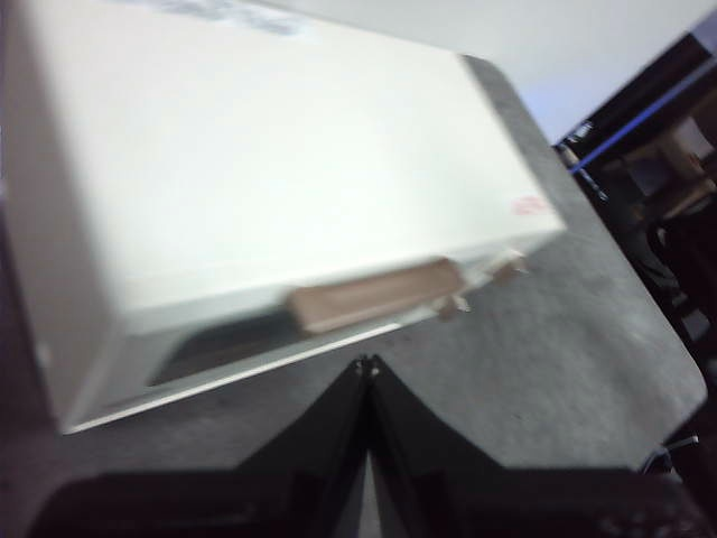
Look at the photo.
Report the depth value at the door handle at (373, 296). 28.2 centimetres
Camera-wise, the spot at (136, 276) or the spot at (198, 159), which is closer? The spot at (136, 276)
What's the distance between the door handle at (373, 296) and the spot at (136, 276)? 12.4 centimetres
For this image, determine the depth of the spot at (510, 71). 114.2 centimetres
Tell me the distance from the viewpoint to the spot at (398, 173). 33.6 centimetres
